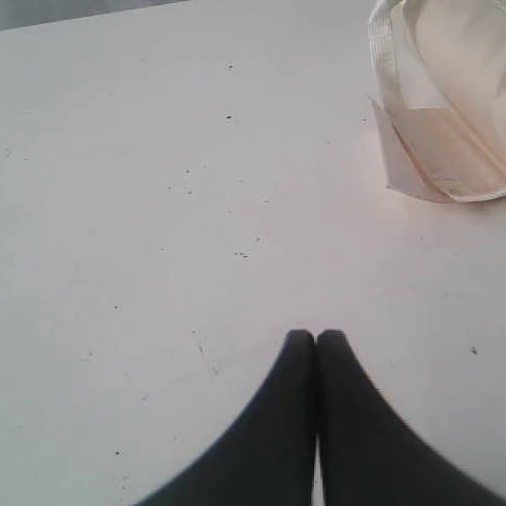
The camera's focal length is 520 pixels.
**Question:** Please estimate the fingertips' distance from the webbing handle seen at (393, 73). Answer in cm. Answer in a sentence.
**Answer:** The distance from the fingertips to the webbing handle seen at (393, 73) is 37.6 cm.

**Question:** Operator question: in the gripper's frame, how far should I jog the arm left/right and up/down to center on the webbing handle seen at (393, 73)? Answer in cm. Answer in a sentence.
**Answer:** To center the webbing handle seen at (393, 73) on the tool axis, the gripper moves 7.3 cm right and 4.1 cm up.

